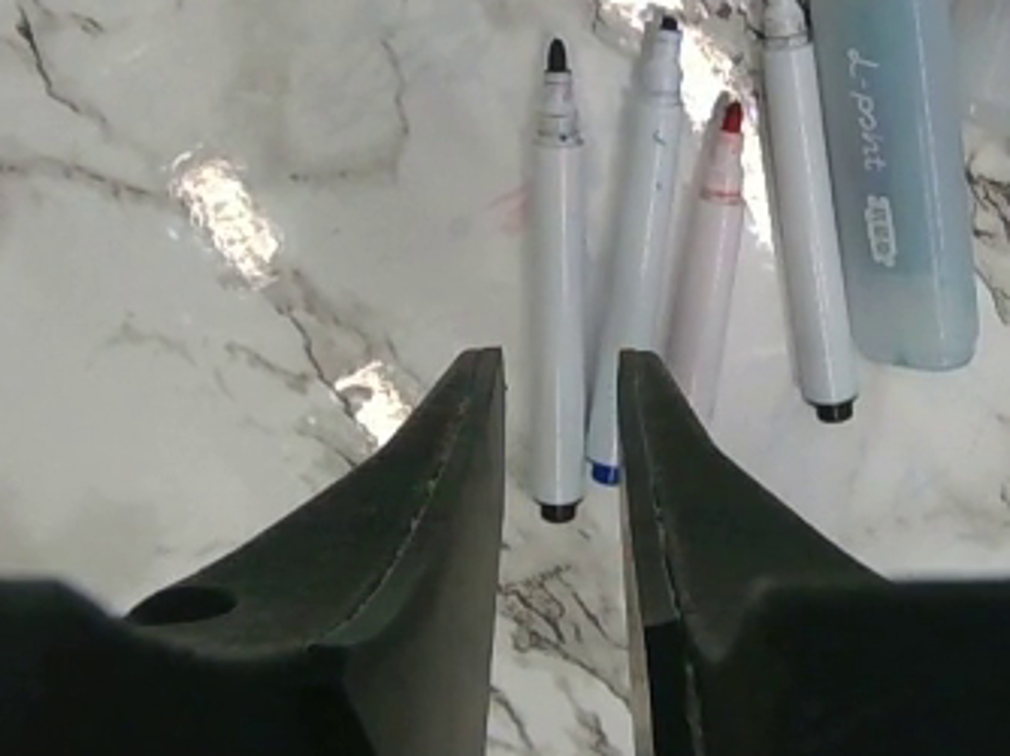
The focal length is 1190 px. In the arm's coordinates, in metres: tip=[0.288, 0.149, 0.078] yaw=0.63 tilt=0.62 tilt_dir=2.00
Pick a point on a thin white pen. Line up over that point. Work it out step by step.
Thin white pen: at (557, 246)
Spot straight below the gripper: (522, 239)
Error right in the image ≈ 0.006 m
Error up in the image ≈ -0.002 m
Image right, in the arm's axes = (cos(yaw), sin(yaw)) = (cos(0.63), sin(0.63)) = (0.808, 0.589)
Image up, in the arm's axes = (-sin(yaw), cos(yaw)) = (-0.589, 0.808)
Move = error right × image right + error up × image up = 0.006 × (0.808, 0.589) + (-0.002) × (-0.589, 0.808) = (0.006, 0.002) m
New position = tip + move = (0.288, 0.149) + (0.006, 0.002) = (0.294, 0.151) m
Distance to move = √(0.006² + 0.002²) = 0.006 m
Lined up before the move (within 0.02 m)? 0.006 < 0.02, so yes
